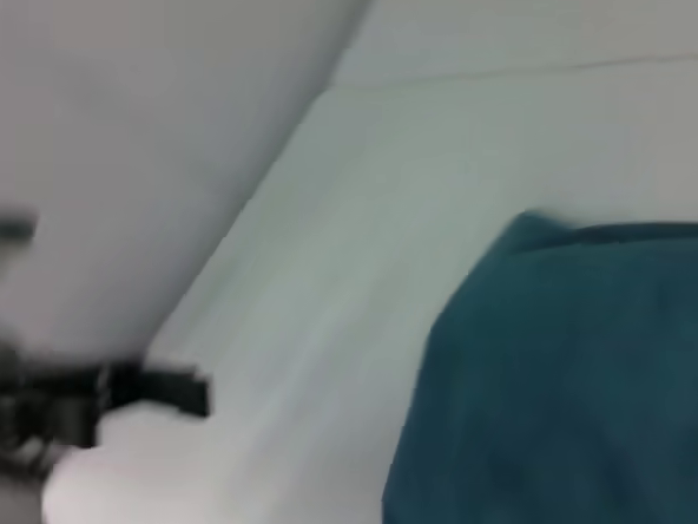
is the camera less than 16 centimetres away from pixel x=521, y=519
No.
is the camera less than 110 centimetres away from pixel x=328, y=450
Yes.
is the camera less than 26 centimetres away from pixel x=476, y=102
No.
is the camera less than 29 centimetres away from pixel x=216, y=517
No.
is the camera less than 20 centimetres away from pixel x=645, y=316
No.
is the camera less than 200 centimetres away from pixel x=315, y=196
Yes.
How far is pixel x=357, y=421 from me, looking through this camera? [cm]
49.5 centimetres.
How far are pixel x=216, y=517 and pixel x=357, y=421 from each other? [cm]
14.7 centimetres.
